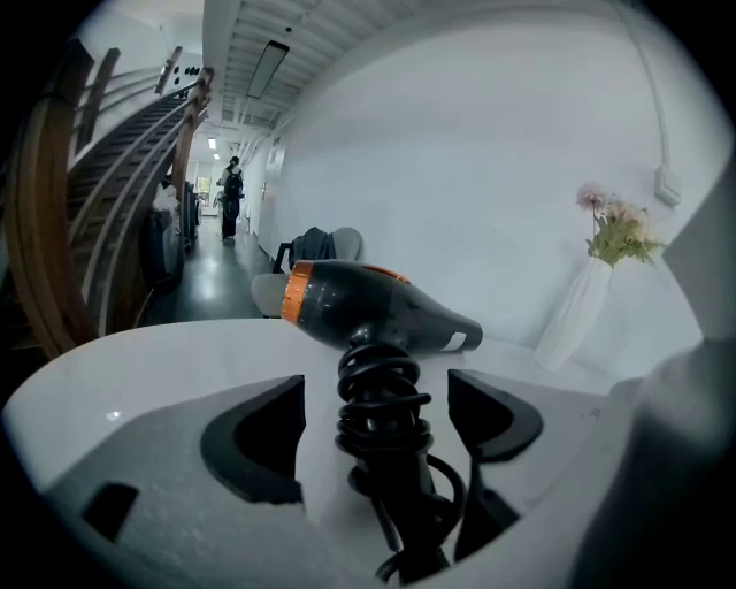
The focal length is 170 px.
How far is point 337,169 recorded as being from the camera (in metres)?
1.011

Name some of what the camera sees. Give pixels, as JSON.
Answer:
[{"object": "dark wooden stair rail", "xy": [48, 207]}, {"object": "handle", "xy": [399, 492]}]

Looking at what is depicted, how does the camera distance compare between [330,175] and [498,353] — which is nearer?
[498,353]

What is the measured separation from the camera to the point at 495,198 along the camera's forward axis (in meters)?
0.457

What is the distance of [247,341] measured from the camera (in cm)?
15.5

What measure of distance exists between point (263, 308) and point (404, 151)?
0.949 metres

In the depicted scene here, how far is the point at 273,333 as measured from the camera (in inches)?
6.98

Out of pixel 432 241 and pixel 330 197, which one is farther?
pixel 330 197

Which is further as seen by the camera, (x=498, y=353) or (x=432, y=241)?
(x=432, y=241)

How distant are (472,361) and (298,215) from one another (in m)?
1.710

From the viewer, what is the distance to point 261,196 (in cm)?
251.9

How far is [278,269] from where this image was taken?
101.4 centimetres

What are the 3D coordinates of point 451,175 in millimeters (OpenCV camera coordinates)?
(301, -442, 545)

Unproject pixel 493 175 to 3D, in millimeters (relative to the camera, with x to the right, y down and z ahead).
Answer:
(409, -392, 441)

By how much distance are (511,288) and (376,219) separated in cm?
65.7

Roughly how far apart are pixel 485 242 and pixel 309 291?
598mm

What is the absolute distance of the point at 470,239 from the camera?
54.0 cm

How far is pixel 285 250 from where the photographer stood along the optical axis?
1091 mm
